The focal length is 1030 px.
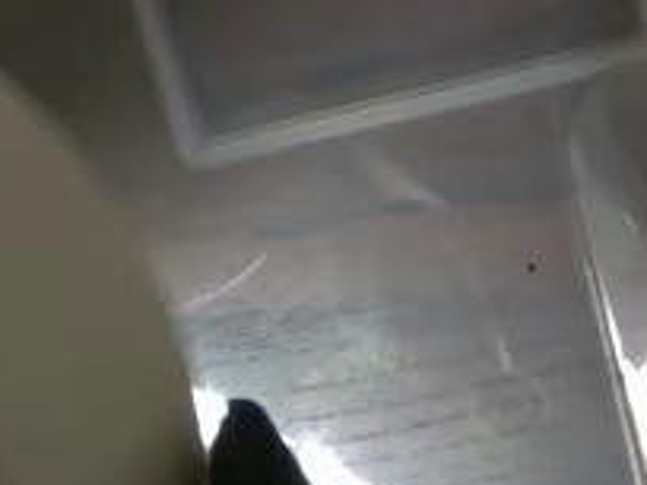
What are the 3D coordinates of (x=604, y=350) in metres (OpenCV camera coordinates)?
(0.045, 0.017, 0.184)

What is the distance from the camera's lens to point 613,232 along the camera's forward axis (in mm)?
177

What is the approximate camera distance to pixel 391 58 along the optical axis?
0.169 meters

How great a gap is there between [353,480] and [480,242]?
0.051 metres

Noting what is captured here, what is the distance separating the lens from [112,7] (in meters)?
0.168

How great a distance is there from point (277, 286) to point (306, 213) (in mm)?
15

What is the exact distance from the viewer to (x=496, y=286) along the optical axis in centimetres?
18.2

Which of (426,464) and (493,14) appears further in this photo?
(426,464)

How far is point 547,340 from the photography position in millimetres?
184

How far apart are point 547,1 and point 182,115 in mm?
62

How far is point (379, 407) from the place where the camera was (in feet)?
0.629

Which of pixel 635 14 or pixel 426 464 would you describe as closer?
pixel 635 14

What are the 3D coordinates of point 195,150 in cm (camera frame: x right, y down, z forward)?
(-2.2, -1.6, 17.6)

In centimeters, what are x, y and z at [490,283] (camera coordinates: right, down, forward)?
(2.7, 0.6, 18.2)

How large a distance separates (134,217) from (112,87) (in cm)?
2.4

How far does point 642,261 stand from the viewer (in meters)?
0.178

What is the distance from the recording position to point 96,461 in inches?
3.15

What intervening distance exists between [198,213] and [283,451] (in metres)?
0.100

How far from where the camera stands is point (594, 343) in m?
0.184

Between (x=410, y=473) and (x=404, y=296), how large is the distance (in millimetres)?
34
